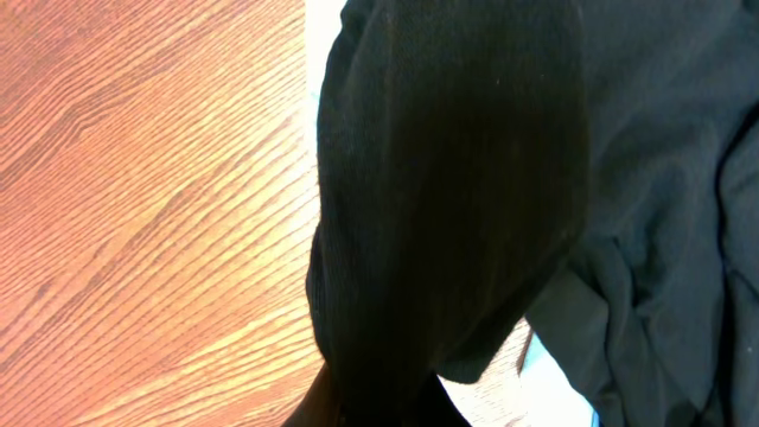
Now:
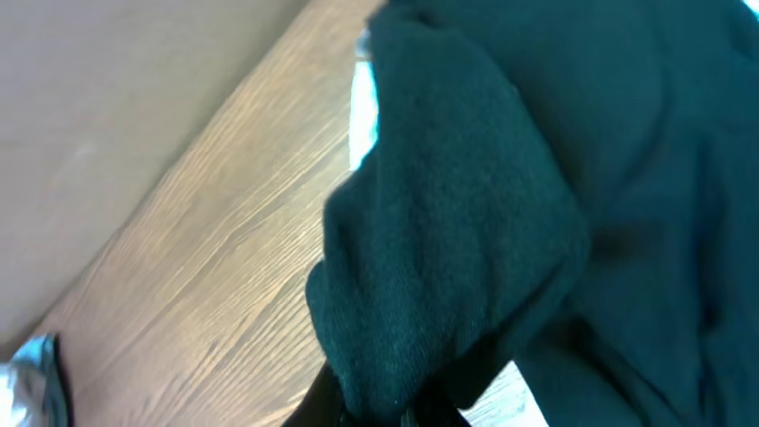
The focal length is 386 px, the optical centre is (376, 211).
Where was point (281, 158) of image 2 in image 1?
out of view
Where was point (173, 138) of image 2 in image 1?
out of view
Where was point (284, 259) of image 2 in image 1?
[173, 155]
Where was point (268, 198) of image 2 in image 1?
[143, 51]
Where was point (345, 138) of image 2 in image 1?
out of view
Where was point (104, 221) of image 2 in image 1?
out of view
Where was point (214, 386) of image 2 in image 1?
[49, 346]
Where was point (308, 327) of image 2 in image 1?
[218, 261]
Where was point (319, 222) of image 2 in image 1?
[241, 99]
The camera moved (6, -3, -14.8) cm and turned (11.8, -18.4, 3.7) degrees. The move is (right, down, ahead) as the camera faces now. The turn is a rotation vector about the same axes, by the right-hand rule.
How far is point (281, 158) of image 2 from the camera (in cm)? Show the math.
Same point in image 1: out of view, so can't triangulate
Depth ~ 48.9 cm
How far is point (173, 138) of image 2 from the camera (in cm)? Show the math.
Same point in image 1: out of view, so can't triangulate
Depth ~ 53.6 cm
